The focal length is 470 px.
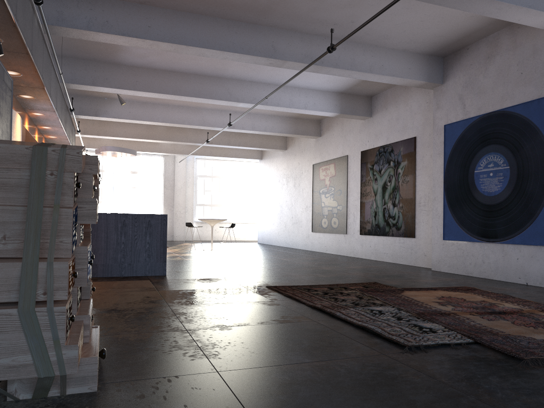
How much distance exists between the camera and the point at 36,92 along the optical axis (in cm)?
692

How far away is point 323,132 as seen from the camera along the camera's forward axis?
14.0 m

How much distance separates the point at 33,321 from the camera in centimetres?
203

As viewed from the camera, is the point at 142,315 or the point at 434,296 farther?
the point at 434,296

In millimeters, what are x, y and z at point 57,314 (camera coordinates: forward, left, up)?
(2067, 1032, -439)

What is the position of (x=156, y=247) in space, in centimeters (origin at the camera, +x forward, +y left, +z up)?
(735, 211, -52)

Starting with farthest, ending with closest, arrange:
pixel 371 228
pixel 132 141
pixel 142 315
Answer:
1. pixel 132 141
2. pixel 371 228
3. pixel 142 315

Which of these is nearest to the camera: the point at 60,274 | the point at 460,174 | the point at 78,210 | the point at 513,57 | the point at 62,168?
the point at 60,274

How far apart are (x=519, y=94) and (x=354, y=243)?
5.96 m

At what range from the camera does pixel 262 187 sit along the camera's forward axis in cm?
1945

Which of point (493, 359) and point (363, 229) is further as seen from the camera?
point (363, 229)

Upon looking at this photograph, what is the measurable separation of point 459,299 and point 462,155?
373 cm

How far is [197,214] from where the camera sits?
21.6 metres

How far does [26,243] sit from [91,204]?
2.10 ft

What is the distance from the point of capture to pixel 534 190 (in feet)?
22.3

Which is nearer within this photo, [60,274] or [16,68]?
[60,274]

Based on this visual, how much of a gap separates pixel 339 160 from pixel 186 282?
7415mm

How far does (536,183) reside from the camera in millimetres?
6776

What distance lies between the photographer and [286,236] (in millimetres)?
16700

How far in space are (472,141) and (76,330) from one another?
284 inches

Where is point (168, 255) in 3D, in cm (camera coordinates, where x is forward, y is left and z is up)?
(1163, 306, -103)

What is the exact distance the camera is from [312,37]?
7.76m

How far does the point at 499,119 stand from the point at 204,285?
521cm
